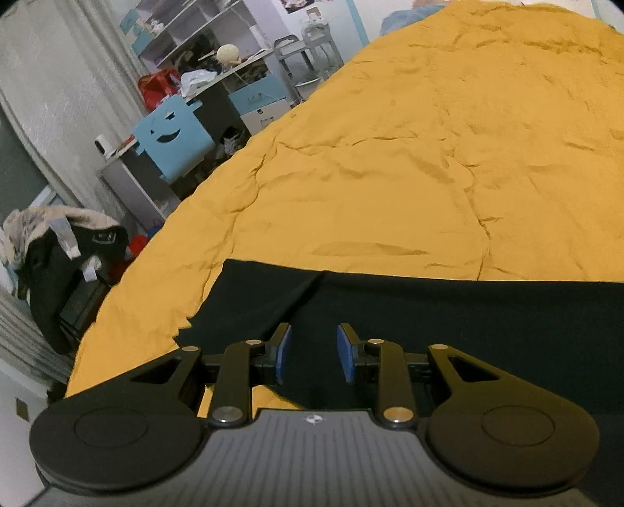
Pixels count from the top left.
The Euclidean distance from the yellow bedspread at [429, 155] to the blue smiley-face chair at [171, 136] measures 1.63 m.
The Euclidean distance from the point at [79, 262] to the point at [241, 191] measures 1.57 m.
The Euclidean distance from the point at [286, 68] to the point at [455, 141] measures 1.51 m.
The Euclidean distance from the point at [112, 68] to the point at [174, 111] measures 1.25 m.
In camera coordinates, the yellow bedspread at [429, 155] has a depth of 0.41 m.
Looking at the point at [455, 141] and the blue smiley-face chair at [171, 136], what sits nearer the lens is the point at [455, 141].
